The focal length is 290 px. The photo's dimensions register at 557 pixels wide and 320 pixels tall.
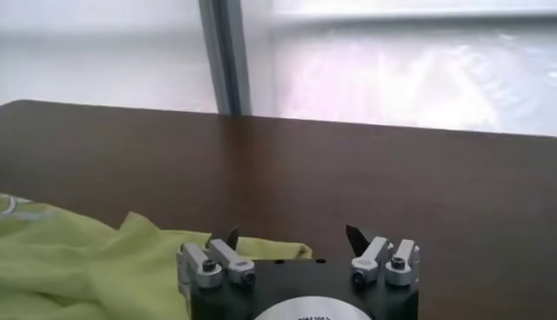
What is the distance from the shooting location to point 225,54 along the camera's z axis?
26.87 inches

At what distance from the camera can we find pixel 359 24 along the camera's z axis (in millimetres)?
594

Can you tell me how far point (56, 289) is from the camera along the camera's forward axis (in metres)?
0.294
